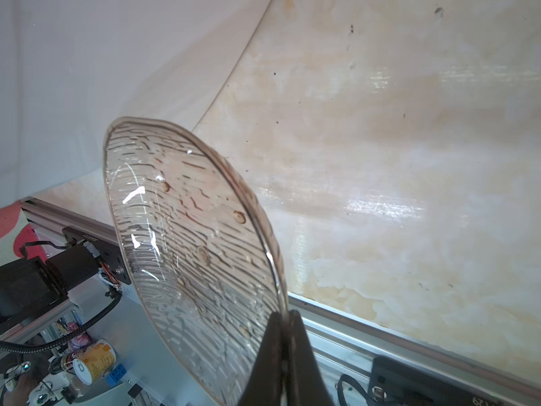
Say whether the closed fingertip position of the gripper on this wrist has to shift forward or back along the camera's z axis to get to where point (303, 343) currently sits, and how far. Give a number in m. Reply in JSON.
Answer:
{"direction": "back", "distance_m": 0.022}

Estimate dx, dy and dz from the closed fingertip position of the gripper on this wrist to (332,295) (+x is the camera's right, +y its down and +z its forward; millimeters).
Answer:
(57, 38, 126)

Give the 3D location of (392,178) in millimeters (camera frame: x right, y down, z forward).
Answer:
(87, -16, 155)

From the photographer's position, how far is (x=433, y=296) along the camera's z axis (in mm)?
173

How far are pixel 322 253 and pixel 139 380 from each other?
2.495 feet

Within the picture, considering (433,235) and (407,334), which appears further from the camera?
(407,334)

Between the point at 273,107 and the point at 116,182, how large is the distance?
11.7 cm

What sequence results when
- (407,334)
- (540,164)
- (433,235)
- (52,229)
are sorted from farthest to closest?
(52,229)
(407,334)
(433,235)
(540,164)

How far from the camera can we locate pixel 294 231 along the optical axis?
215 mm

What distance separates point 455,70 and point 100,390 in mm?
1022

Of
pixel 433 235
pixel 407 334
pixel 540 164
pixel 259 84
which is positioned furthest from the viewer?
pixel 407 334

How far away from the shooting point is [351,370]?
249mm

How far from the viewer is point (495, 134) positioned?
119 mm

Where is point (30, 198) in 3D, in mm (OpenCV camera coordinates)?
(-543, -11, 552)

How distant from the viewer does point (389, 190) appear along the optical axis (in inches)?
6.25

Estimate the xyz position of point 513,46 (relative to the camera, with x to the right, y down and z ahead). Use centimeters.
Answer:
(12.1, -7.3, 10.3)

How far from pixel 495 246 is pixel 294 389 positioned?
0.16 metres

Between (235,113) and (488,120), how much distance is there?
0.571ft

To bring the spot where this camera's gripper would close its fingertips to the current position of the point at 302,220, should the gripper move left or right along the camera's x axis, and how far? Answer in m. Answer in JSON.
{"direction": "right", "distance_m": 0.025}

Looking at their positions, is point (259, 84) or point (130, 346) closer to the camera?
point (259, 84)

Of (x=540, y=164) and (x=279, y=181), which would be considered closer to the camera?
(x=540, y=164)

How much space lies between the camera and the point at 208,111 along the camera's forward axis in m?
0.21

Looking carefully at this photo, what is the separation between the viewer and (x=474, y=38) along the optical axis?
10.9 cm

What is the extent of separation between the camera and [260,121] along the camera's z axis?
0.618 ft

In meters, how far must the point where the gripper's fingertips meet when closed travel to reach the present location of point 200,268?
0.06

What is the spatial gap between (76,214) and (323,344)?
1.623 feet

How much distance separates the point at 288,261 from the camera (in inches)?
9.18
